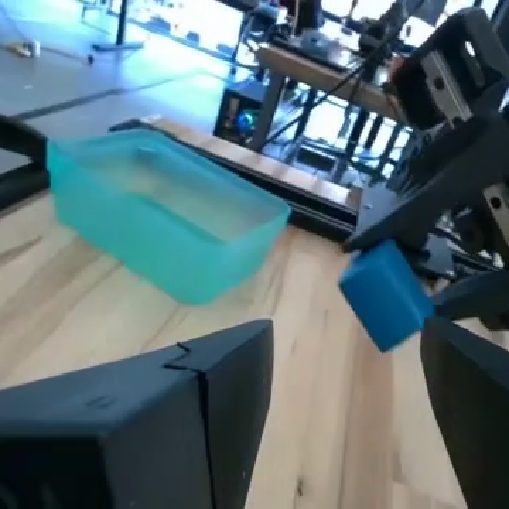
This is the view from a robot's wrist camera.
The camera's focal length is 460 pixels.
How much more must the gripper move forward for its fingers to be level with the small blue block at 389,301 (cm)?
~4.5 cm
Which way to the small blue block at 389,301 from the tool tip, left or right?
right
